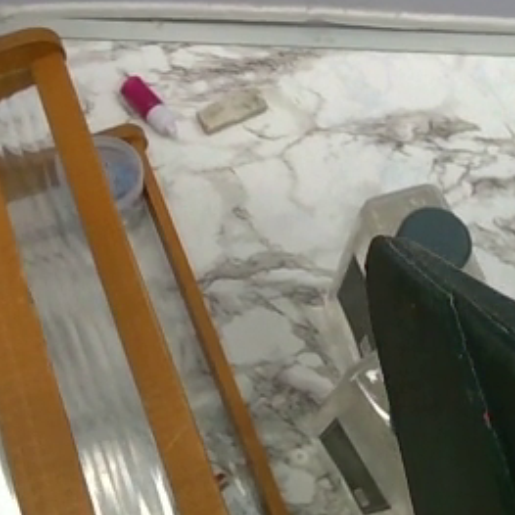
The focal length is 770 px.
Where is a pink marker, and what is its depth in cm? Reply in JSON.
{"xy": [136, 93], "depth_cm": 61.4}
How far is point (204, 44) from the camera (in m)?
0.657
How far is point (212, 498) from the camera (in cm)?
33.5
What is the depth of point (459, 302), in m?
0.105
